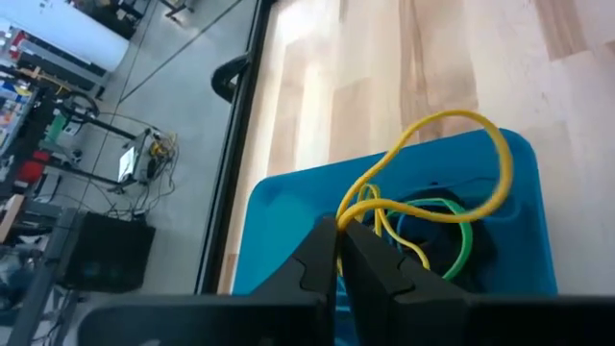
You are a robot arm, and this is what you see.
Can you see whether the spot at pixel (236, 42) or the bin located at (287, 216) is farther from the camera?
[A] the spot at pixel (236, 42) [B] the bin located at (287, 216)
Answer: [A]
